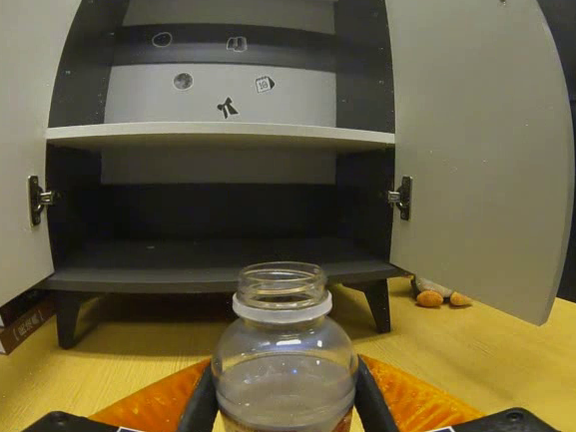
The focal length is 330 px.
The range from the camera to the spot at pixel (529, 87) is 7.4in.
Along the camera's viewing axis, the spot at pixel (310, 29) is 23.6in out.
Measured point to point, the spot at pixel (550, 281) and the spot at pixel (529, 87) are 7.1in apart.
